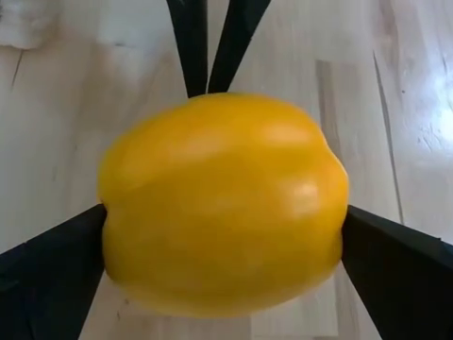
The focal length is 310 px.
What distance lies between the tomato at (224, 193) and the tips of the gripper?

around 1.1 in

